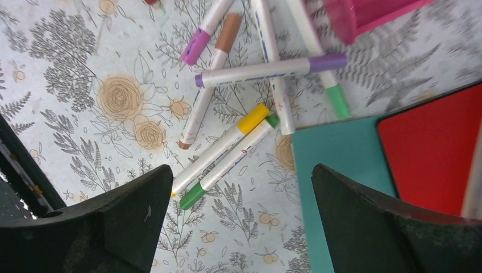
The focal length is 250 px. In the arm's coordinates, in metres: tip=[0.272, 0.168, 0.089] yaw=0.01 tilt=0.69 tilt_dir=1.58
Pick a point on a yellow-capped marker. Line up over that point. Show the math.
Yellow-capped marker: at (241, 128)
Going straight down, the gripper lands at: (243, 144)
Gap right in the picture ≈ -0.001 m
Gap up in the picture ≈ 0.015 m
Picture right, in the arm's axes = (cos(yaw), sin(yaw)) = (cos(0.01), sin(0.01)) = (1.000, 0.010)
Picture up, in the arm's axes = (-sin(yaw), cos(yaw)) = (-0.010, 1.000)
Move = gap right × picture right + gap up × picture up = -0.001 × (1.000, 0.010) + 0.015 × (-0.010, 1.000) = (-0.001, 0.015) m
Goal = tip + move = (0.272, 0.168) + (-0.001, 0.015) = (0.271, 0.183) m
Length of the move = √((-0.001)² + 0.015²) = 0.015 m
Lined up before moving (within 0.02 m)? 0.015 < 0.02, so yes
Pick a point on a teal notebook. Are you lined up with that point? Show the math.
Teal notebook: at (340, 144)
Going straight down, the gripper lands at: (243, 144)
Gap right in the picture ≈ 0.090 m
Gap up in the picture ≈ -0.003 m
Picture right, in the arm's axes = (cos(yaw), sin(yaw)) = (cos(0.01), sin(0.01)) = (1.000, 0.010)
Picture up, in the arm's axes = (-sin(yaw), cos(yaw)) = (-0.010, 1.000)
Move = gap right × picture right + gap up × picture up = 0.090 × (1.000, 0.010) + (-0.003) × (-0.010, 1.000) = (0.090, -0.002) m
Goal = tip + move = (0.272, 0.168) + (0.090, -0.002) = (0.362, 0.166) m
Length of the move = √(0.090² + (-0.002)²) = 0.090 m
Lined up (within 0.02 m)? 0.090 ≥ 0.02, so no
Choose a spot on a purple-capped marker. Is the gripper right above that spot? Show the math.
Purple-capped marker: at (298, 66)
Going straight down, the gripper lands at: (243, 144)
Gap right in the picture ≈ 0.045 m
Gap up in the picture ≈ 0.066 m
Picture right, in the arm's axes = (cos(yaw), sin(yaw)) = (cos(0.01), sin(0.01)) = (1.000, 0.010)
Picture up, in the arm's axes = (-sin(yaw), cos(yaw)) = (-0.010, 1.000)
Move = gap right × picture right + gap up × picture up = 0.045 × (1.000, 0.010) + 0.066 × (-0.010, 1.000) = (0.044, 0.066) m
Goal = tip + move = (0.272, 0.168) + (0.044, 0.066) = (0.316, 0.234) m
Length of the move = √(0.044² + 0.066²) = 0.079 m
Lined up (within 0.02 m)? 0.079 ≥ 0.02, so no
